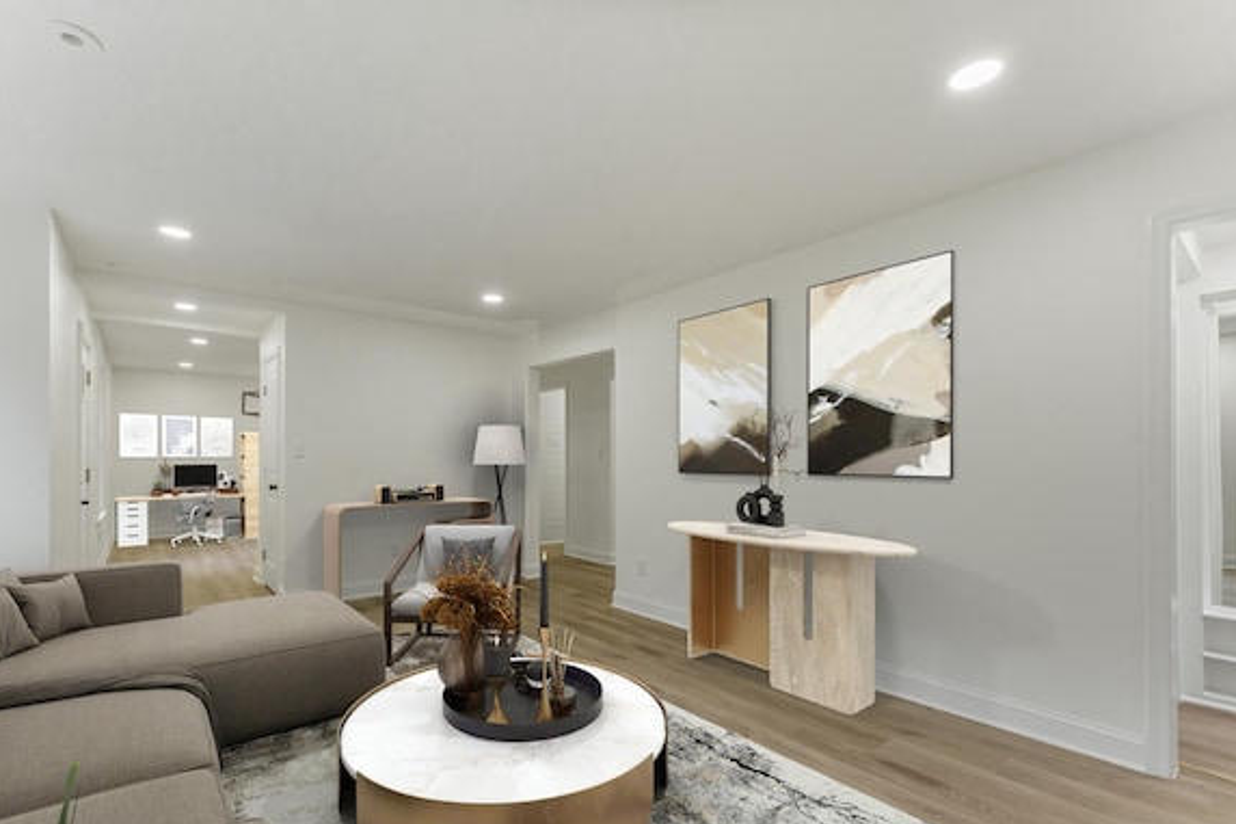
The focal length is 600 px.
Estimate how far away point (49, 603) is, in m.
2.59
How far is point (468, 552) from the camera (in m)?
3.97
